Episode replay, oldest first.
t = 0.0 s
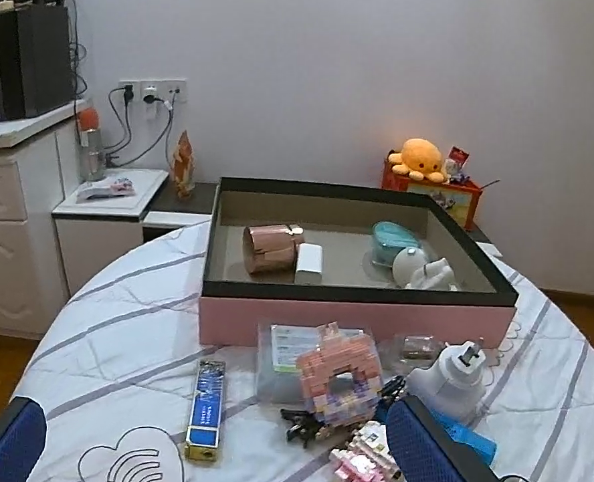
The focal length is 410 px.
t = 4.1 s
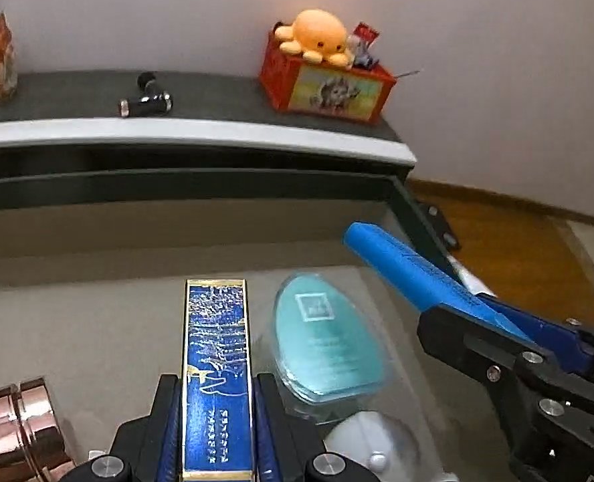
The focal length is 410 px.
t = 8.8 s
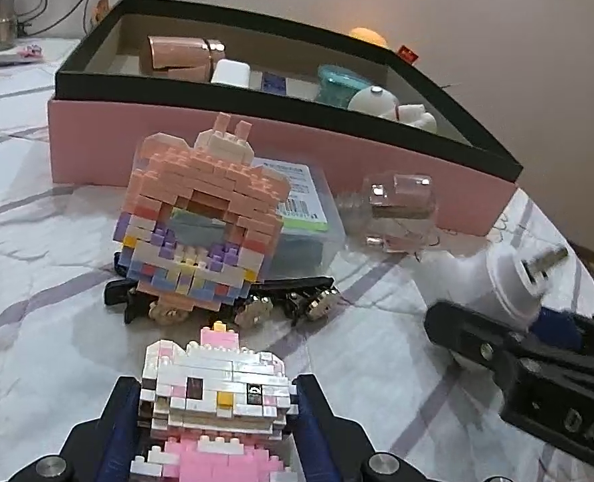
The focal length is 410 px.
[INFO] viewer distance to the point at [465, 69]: 144 centimeters
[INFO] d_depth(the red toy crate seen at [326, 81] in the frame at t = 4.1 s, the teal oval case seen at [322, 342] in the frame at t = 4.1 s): 86 centimeters
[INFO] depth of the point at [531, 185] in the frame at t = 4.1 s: 201 centimeters
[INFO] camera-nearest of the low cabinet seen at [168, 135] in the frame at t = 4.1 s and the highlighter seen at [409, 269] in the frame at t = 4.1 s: The highlighter
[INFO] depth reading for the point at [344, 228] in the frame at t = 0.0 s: 54 centimeters
